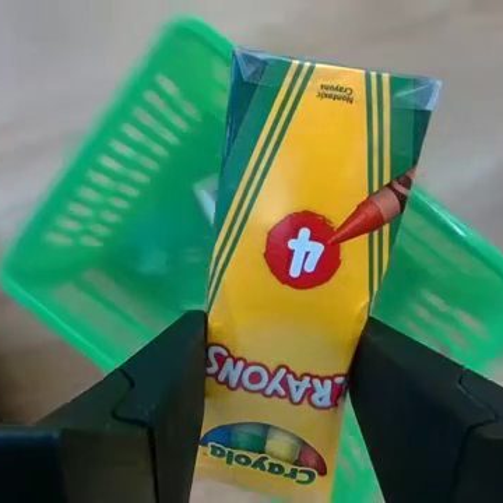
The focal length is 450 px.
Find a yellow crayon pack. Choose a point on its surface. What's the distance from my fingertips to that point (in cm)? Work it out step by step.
Where the fingertips would meet: pixel (271, 334), depth ≈ 11.0 cm
Yellow crayon pack: pixel (327, 120), depth ≈ 8.1 cm
Ahead = object depth - fingertip depth = 8.1 - 11.0 = -2.9 cm
Right of the fingertips ≈ 0.8 cm
Down from the fingertips ≈ -4.3 cm
Straight-line distance = √(ahead² + right² + down²) = √((-2.9)² + 0.8² + (-4.3)²) = 5.2 cm
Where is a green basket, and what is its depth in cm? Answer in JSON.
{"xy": [104, 267], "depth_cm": 20.6}
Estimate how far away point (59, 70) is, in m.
0.206
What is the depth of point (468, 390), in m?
0.066
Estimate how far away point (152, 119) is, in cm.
16.3
